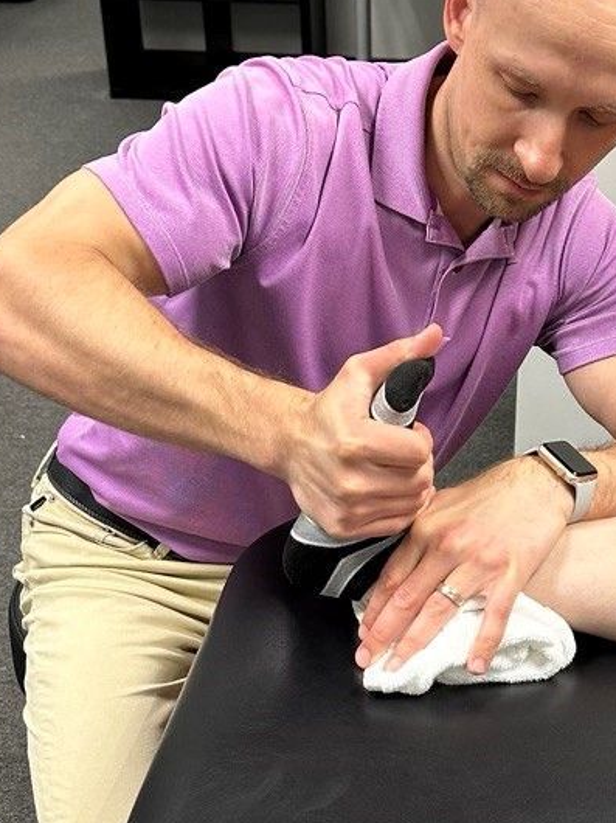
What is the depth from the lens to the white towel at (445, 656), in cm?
87.5
